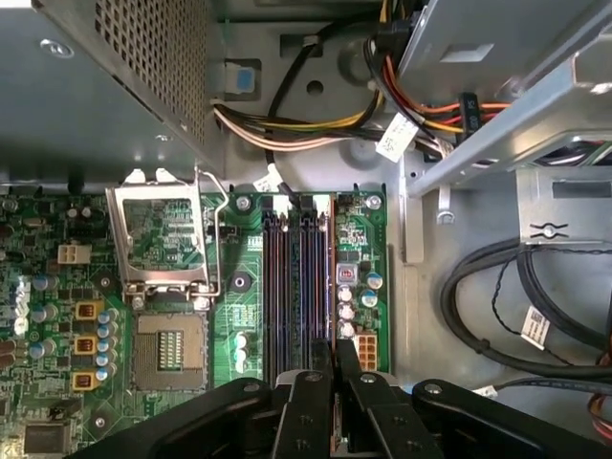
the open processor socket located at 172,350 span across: 4.0 centimetres
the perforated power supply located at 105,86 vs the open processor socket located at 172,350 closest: The perforated power supply
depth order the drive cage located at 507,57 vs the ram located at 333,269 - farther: The ram
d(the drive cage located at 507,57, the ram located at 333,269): 12.5 centimetres
